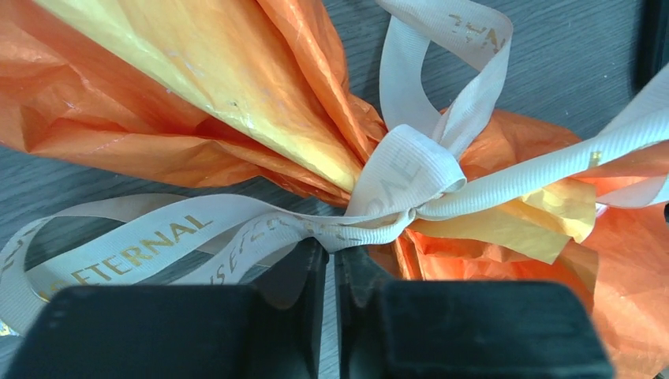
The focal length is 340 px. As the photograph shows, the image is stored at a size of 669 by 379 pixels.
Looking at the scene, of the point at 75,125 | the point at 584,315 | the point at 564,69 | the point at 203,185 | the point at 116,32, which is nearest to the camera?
the point at 584,315

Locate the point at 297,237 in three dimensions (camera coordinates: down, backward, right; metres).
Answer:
(0.017, -0.121, -0.013)

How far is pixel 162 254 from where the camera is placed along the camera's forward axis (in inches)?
5.38

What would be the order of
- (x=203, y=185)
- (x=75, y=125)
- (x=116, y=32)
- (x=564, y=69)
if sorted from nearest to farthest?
(x=116, y=32)
(x=75, y=125)
(x=203, y=185)
(x=564, y=69)

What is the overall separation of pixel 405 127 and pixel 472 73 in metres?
0.120

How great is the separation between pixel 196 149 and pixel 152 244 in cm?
5.1

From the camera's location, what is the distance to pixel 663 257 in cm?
16.8

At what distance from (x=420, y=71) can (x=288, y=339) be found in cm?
15.9

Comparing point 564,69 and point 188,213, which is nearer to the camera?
point 188,213

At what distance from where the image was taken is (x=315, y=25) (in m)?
0.105

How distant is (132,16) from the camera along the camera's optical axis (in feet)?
0.234

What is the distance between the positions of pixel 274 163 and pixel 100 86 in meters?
0.063

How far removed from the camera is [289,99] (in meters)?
0.100

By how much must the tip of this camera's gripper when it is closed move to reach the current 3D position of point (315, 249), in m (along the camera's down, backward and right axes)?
(0.001, 0.039, -0.003)

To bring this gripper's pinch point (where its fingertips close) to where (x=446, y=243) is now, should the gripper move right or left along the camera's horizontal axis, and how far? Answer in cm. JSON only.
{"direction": "right", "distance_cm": 4.7}

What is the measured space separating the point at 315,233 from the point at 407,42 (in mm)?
113

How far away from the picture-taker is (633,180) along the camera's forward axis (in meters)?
0.147

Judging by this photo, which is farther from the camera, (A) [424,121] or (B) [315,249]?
(A) [424,121]

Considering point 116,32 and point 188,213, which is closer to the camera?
point 116,32

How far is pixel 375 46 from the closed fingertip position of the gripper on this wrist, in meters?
0.097

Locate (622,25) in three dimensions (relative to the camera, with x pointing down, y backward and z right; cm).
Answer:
(-11.6, -23.8, 20.3)

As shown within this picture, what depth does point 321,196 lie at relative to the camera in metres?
0.124

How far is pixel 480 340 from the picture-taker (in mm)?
31

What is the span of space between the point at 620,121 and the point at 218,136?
0.114 metres

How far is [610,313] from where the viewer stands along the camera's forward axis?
0.155 meters

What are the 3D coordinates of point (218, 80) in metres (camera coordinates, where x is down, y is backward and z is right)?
(-0.027, -0.084, -0.029)

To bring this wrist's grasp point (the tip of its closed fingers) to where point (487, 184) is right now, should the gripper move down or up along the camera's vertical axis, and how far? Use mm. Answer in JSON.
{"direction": "up", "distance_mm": 20}
